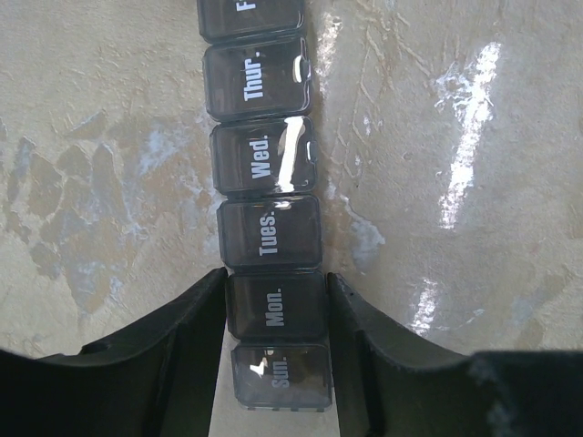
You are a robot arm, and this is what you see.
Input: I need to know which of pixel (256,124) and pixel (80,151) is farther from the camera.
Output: pixel (80,151)
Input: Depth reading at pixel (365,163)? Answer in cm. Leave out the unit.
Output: 14.7
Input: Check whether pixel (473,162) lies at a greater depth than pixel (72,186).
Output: Nope.
